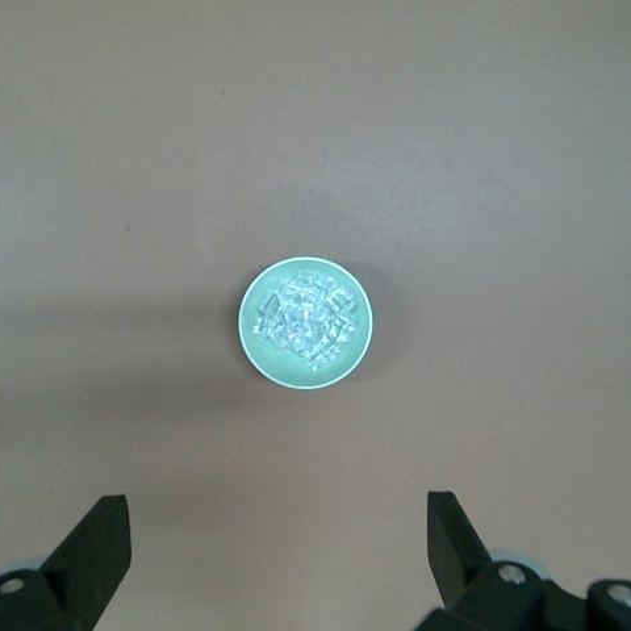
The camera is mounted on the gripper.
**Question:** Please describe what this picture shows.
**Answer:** The picture shows a round, pale green bowl holding clear, ice-like pieces on a plain surface, with two dark gripper fingers at the lower edge.

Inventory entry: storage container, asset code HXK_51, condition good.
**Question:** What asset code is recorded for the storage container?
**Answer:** The recorded asset code is HXK_51.

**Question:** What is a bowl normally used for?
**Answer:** A bowl is normally used for holding food or other small items.

**Question:** If I'm the end effector, what's the offset to the ice located at x=305, y=320 from my fingertips? Round it. Reply in plain English.
**Answer:** 0 in to the right, 1 in up and 15 in forward, relative to the hand.

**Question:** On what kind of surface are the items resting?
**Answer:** A plain, smooth, greyish-beige surface.

